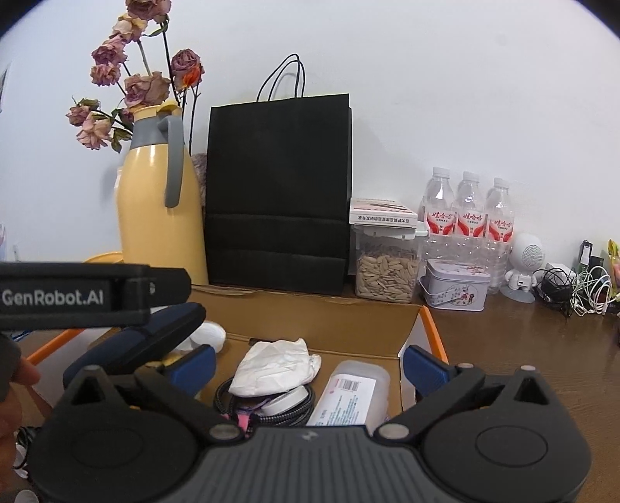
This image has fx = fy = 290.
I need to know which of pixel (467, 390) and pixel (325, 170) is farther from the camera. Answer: pixel (325, 170)
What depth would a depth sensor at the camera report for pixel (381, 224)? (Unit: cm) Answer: 39.0
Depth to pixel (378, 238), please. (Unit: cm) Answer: 42.6
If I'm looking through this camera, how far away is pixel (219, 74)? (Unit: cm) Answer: 49.5
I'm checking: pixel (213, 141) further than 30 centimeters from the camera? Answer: yes
